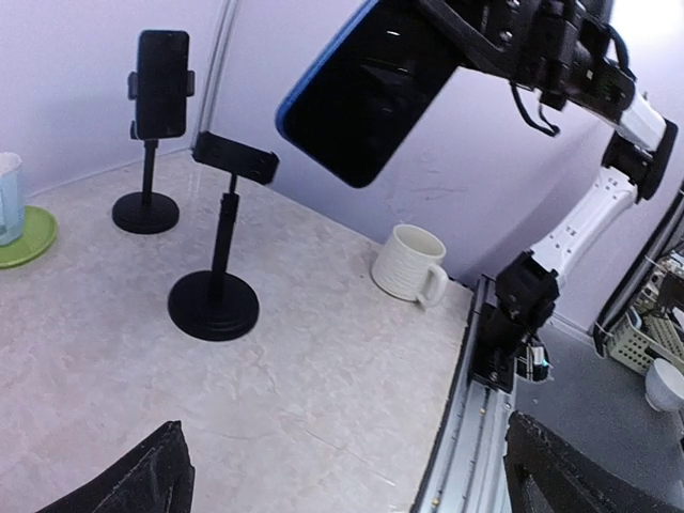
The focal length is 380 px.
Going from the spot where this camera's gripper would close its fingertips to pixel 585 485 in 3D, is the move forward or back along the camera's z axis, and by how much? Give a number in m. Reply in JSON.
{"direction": "back", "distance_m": 0.039}

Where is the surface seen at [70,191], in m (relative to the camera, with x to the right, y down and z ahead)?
(-0.474, -0.113, 0.530)

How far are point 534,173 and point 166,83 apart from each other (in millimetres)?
620

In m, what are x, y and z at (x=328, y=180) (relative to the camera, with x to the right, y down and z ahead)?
(-0.031, -0.164, 0.795)

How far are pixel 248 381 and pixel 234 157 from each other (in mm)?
222

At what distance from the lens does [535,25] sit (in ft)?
0.569

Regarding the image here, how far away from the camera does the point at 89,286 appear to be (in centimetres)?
38.9

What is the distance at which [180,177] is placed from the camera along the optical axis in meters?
0.691

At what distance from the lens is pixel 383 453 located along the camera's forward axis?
0.343 m

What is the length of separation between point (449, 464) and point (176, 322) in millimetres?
338

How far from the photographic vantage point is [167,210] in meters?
0.559

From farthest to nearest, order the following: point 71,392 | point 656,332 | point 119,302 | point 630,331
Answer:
point 656,332 > point 630,331 > point 119,302 > point 71,392

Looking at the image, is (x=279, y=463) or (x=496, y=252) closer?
(x=279, y=463)

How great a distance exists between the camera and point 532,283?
0.450 meters

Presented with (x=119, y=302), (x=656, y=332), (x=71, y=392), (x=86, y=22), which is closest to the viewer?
(x=71, y=392)

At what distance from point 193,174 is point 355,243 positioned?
0.356 metres

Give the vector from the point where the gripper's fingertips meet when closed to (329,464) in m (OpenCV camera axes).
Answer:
(-0.014, 0.142, 0.222)

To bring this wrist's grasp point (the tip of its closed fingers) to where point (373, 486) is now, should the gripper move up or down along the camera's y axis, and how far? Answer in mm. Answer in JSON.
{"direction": "down", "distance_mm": 163}

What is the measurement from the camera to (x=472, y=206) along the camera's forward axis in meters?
0.696

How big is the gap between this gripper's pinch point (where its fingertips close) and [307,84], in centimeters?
14.3

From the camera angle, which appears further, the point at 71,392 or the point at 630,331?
the point at 630,331

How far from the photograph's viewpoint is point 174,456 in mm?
84

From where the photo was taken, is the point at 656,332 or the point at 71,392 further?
the point at 656,332

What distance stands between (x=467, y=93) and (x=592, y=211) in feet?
1.050

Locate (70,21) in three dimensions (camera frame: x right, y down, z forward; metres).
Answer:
(-0.439, -0.377, 0.409)

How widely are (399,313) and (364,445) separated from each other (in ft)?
0.777

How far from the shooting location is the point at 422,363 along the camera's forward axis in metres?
0.471
